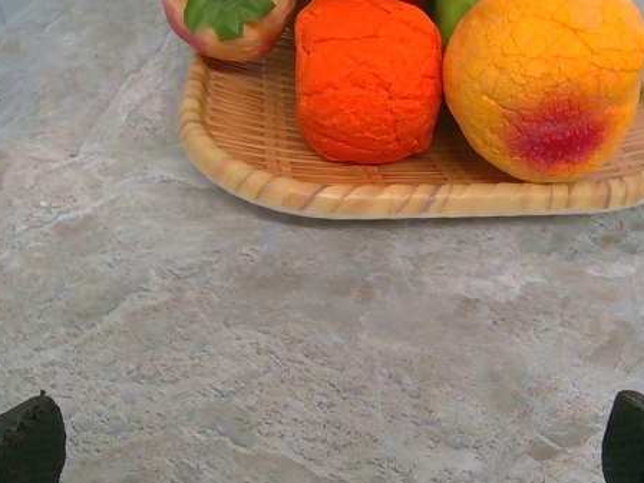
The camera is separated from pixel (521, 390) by 16.2 cm.
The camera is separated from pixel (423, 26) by 18.3 cm.
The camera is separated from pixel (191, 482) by 14.1 cm.
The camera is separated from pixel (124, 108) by 25.6 cm.
